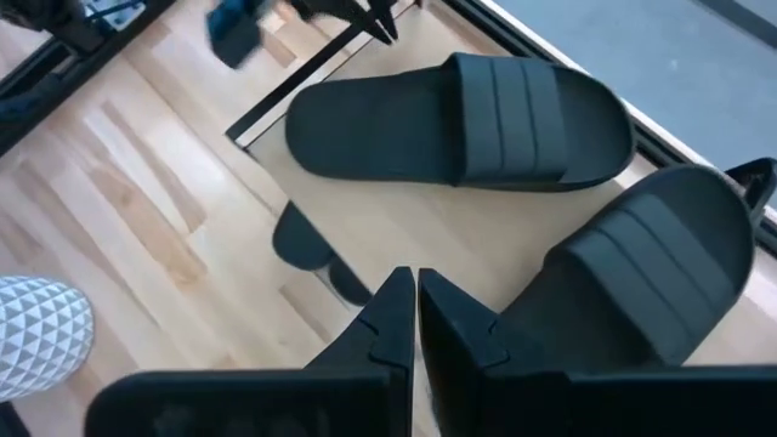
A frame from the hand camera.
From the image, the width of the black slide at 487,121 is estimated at 9 centimeters.
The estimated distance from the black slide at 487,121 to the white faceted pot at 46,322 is 48 centimeters.
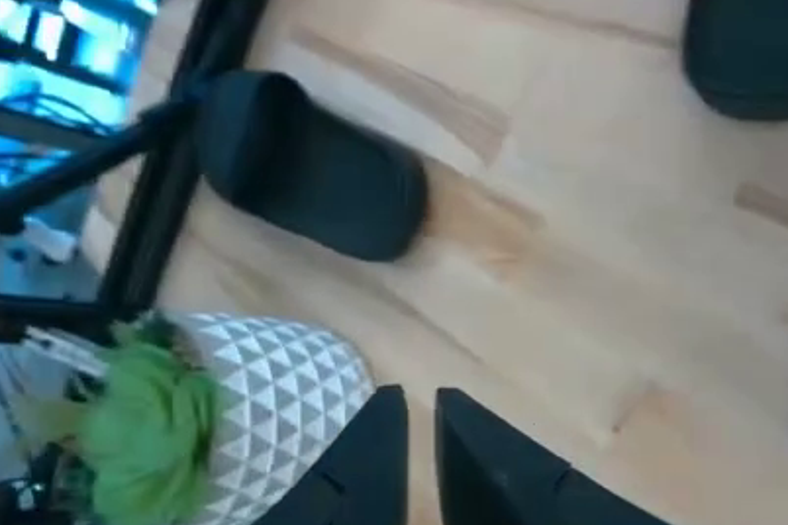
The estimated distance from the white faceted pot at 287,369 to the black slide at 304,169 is 16 centimeters.
